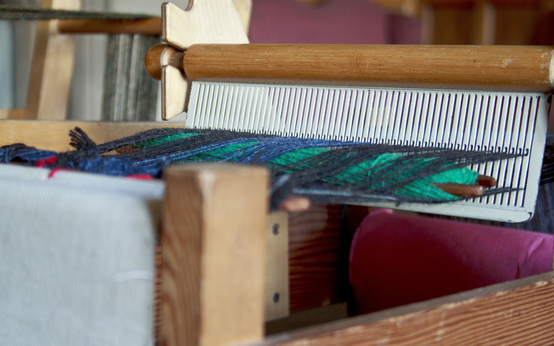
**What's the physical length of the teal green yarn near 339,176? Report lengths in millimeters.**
approximately 254 millimeters

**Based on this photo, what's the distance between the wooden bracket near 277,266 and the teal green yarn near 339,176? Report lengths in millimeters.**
approximately 83 millimeters

